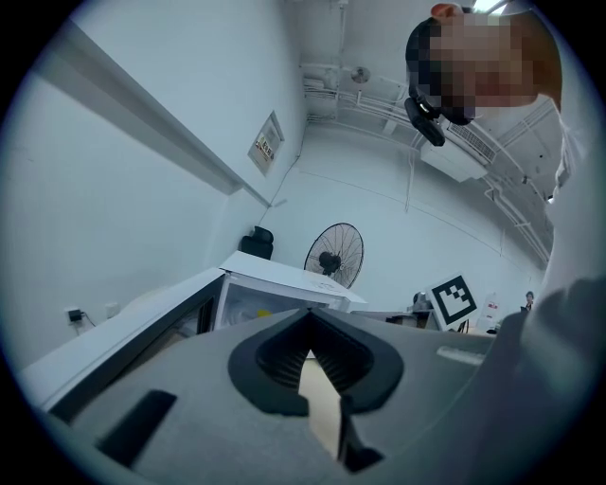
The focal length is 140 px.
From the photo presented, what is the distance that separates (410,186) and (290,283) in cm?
227.6

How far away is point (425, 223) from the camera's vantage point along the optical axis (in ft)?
5.612

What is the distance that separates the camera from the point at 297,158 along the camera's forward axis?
1.941 meters

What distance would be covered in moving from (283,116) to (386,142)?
1.623m

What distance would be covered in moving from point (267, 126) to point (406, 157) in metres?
2.045

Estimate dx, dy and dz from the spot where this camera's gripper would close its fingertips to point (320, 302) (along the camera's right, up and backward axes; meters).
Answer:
(0.033, -0.125, -0.275)

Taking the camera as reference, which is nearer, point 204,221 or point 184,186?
point 184,186

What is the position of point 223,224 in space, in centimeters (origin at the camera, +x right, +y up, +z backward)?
(-74.1, 13.5, -118.3)

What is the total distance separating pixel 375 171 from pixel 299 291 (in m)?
2.095

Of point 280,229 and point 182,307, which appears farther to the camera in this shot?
point 280,229

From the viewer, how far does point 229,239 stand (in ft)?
4.271

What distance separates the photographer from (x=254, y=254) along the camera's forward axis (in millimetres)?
1549

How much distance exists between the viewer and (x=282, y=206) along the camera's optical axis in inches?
75.05

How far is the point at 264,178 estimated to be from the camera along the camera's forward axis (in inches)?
56.32

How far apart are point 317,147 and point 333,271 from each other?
1.794 metres

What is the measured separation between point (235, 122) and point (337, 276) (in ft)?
5.000

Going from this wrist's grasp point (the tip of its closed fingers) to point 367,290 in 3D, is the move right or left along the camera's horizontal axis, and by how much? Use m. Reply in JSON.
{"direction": "right", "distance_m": 0.808}

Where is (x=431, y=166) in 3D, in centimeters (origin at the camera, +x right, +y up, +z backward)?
(203.2, 119.8, -171.8)

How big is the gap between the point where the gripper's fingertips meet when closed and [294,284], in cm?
27.7

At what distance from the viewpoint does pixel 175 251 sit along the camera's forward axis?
0.822 meters

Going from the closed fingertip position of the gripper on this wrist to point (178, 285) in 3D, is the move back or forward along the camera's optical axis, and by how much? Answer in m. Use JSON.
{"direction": "forward", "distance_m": 0.045}

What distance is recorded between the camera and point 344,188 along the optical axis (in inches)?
72.86

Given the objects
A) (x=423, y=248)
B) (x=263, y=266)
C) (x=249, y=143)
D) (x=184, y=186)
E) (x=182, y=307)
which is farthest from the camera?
(x=423, y=248)

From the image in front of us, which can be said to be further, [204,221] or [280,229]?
[280,229]

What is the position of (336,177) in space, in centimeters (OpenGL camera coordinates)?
(42.5, 86.8, -187.0)

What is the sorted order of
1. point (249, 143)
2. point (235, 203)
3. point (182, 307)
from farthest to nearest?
1. point (235, 203)
2. point (249, 143)
3. point (182, 307)

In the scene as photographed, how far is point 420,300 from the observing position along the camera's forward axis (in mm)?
188
